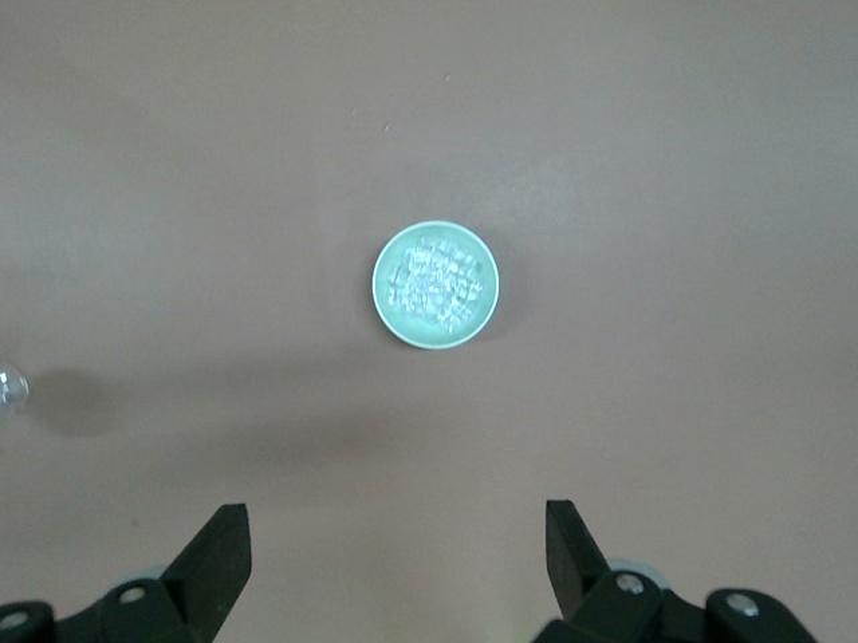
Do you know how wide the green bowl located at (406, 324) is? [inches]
5.4 inches
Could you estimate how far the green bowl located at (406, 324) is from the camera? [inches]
22.8 inches
